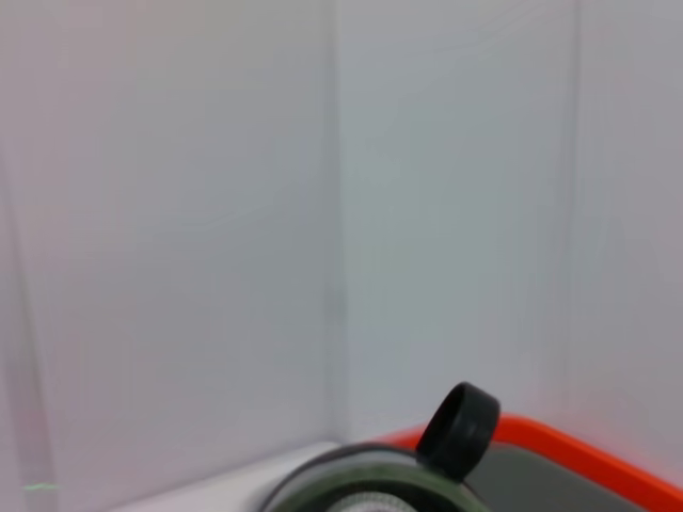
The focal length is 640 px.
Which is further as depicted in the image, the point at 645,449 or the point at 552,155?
the point at 552,155

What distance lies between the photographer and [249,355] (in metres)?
0.60

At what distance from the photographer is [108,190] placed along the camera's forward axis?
0.50 meters

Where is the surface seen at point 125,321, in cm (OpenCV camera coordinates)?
(-18.4, 5.2, 53.7)

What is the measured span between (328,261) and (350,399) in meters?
0.15

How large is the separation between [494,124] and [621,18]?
0.13 m

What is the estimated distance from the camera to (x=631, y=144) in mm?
520

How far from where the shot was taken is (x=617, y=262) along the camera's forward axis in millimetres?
530

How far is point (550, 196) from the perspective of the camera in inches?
24.14

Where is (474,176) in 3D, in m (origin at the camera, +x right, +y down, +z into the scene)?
(0.116, -0.075, 0.593)

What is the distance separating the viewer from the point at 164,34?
0.47 m

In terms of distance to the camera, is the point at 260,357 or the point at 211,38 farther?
the point at 260,357

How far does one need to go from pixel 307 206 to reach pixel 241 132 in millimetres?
91

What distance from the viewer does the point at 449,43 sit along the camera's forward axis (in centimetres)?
53.2

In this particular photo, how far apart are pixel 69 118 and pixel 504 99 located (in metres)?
0.35

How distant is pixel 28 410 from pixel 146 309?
11.8 cm

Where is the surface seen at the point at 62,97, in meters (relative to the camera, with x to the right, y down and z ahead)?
(-0.204, -0.115, 0.467)

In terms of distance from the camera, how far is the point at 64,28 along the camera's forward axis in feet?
1.49

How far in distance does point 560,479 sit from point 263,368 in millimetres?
274

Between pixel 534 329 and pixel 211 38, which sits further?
pixel 534 329

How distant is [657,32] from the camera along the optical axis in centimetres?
49.8
